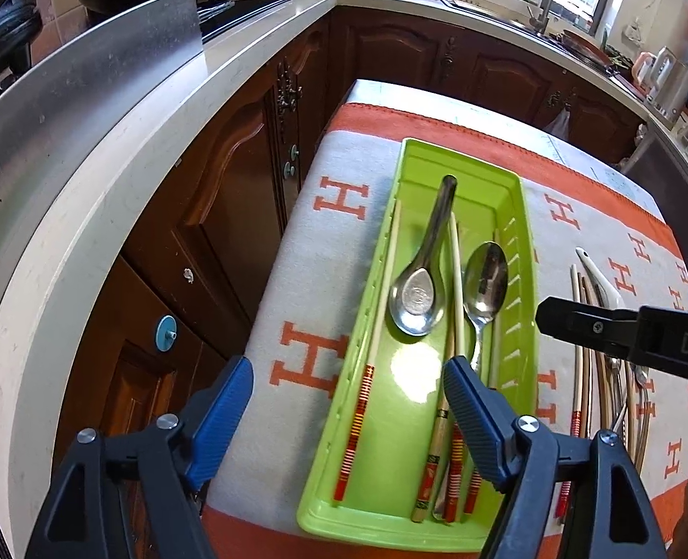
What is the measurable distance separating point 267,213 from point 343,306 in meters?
0.37

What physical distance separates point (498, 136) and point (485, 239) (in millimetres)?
222

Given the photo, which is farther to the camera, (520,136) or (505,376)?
(520,136)

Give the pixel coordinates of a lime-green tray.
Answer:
(524, 242)

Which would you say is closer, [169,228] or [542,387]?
[542,387]

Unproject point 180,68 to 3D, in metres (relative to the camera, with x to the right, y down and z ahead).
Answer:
(-0.170, -0.218, 0.228)

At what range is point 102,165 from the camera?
150 millimetres

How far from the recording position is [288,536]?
0.454 ft

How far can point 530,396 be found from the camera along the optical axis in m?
0.15

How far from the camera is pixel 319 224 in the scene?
0.26 meters

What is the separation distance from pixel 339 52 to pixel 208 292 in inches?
30.54

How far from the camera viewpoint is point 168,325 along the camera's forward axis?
10.45 inches

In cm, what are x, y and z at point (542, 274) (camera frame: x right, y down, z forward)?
(19.0, -0.5, 24.9)

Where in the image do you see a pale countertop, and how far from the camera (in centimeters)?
(112, 182), 14.1 centimeters

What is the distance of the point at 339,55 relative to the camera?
2.352 ft

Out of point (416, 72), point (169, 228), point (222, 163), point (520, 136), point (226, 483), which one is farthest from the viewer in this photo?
point (416, 72)

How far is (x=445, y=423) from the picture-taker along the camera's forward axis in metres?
0.17

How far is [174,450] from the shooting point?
0.212ft

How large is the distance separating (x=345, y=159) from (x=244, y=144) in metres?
0.17
